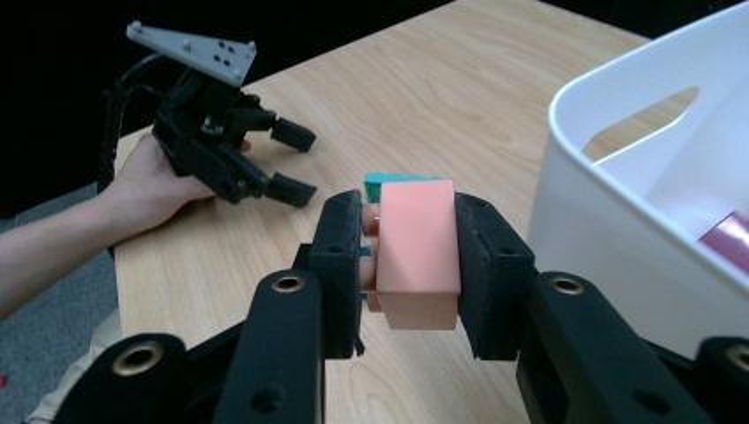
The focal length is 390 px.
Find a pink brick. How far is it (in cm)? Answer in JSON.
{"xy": [416, 253], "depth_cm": 9.7}
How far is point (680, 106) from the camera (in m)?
0.353
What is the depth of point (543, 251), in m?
0.180
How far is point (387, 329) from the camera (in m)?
0.256
